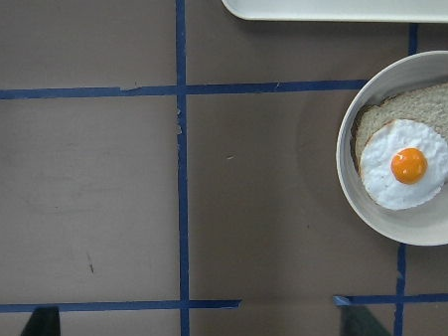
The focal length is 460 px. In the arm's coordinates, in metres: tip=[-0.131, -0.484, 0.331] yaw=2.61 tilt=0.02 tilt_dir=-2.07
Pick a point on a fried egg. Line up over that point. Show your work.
Fried egg: pixel (406, 156)
Where the gripper would land: (175, 177)
Gap right in the picture ≈ 0.230 m
Gap up in the picture ≈ 0.021 m
Picture right, in the arm's axes = (cos(yaw), sin(yaw)) = (cos(2.61), sin(2.61)) = (-0.862, 0.507)
Picture up, in the arm's axes = (-sin(yaw), cos(yaw)) = (-0.507, -0.862)
Move = gap right * picture right + gap up * picture up = 0.230 * (-0.862, 0.507) + 0.021 * (-0.507, -0.862) = (-0.209, 0.099) m
Target = tip + move = (-0.131, -0.484) + (-0.209, 0.099) = (-0.340, -0.385) m
Distance to move = sqrt((-0.209)^2 + 0.099^2) = 0.231 m
Lined up before moving (within 0.02 m)? 0.231 >= 0.02, so no
